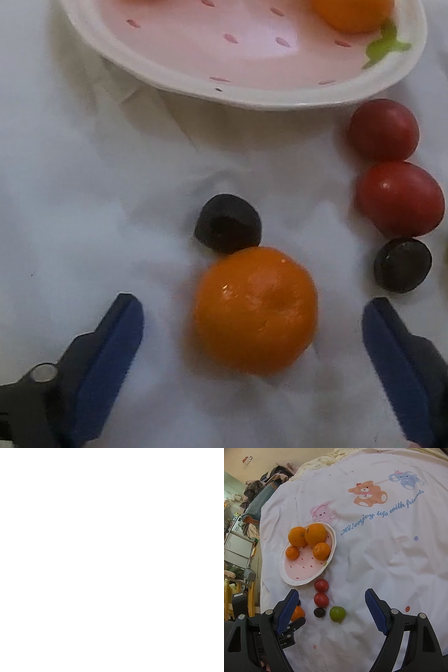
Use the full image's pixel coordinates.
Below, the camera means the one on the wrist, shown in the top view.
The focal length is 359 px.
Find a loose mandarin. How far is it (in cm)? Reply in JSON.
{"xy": [255, 310], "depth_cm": 10.5}
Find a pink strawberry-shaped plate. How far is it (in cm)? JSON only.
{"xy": [401, 68], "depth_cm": 14.8}
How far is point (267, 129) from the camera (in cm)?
15.2
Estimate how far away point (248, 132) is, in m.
0.149
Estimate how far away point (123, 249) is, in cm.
12.6
